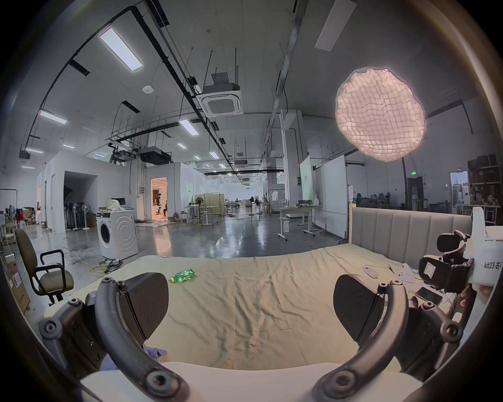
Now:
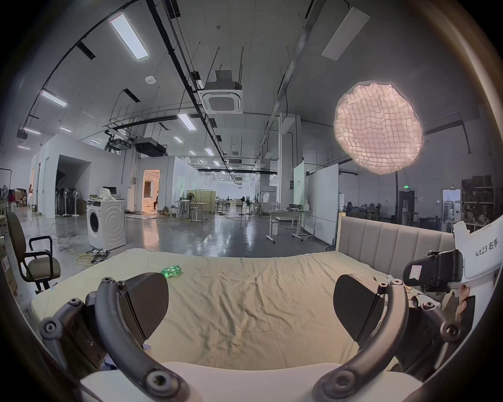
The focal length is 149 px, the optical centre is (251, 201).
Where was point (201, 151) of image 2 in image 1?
[206, 155]
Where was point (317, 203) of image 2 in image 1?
[327, 197]
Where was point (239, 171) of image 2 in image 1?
[246, 172]
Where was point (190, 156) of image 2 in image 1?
[195, 161]
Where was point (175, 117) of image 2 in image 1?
[177, 124]
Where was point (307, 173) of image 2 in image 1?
[314, 167]
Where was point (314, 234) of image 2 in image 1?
[325, 228]
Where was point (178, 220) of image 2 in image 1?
[189, 225]
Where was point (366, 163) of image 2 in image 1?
[372, 151]
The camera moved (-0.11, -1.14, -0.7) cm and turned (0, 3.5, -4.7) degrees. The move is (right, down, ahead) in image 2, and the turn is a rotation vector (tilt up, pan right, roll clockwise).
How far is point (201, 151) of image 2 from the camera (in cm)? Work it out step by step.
Same point in image 1: (206, 155)
Lens distortion: small
Corrected for the turn = (206, 155) rotated by (0, -3.5, 4.7) degrees = (200, 150)
Parallax in x = 200 - 201 = -1 px, too small to triangulate
Depth ≈ 752.3 cm
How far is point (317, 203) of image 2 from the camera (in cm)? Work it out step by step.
Same point in image 1: (327, 197)
Lens distortion: too large to triangulate
Depth ≈ 365.6 cm
